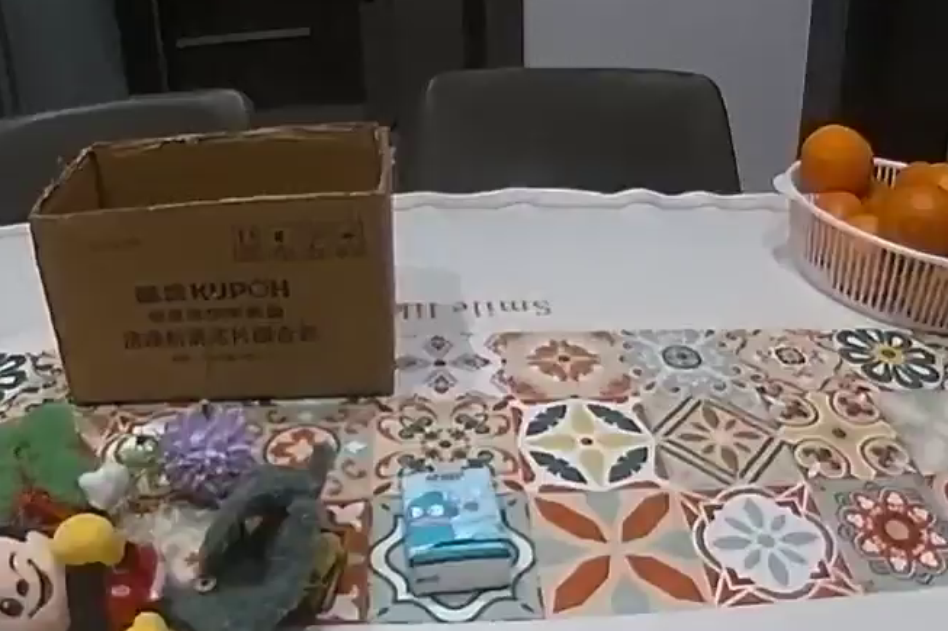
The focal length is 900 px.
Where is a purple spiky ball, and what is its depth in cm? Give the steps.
Location: (211, 447)
Opposite edges: (160, 454), (254, 454)
Apparent size = 254 − 160 = 94 px
Real size ≈ 5.6 cm
Depth = focal length × real size ÷ apparent size = 900 × 5.6 ÷ 94 = 53.6 cm
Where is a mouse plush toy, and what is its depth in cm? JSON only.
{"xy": [82, 585], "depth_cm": 43.4}
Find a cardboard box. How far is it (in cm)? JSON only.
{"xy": [195, 264], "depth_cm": 56.1}
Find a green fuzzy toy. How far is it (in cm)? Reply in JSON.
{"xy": [34, 460], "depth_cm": 50.0}
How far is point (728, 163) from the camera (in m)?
0.950
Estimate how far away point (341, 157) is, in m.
0.660
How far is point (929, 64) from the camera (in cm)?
250.2
